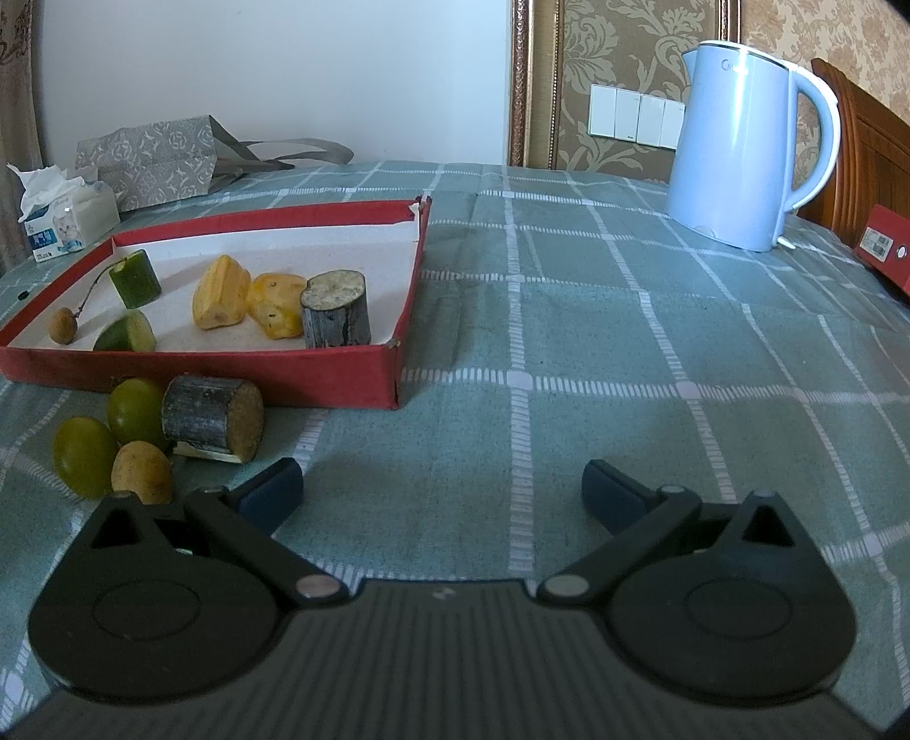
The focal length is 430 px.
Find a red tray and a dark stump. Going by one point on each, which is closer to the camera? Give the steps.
Red tray: pixel (228, 369), depth ≈ 17.0 cm
Dark stump: pixel (336, 309), depth ≈ 19.7 cm
Comparison: 17.0 < 19.7
Closer: red tray
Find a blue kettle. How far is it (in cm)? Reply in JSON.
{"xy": [740, 148], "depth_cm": 33.3}
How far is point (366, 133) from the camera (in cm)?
72.3
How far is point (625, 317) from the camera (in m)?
0.251
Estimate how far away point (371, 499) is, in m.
0.150
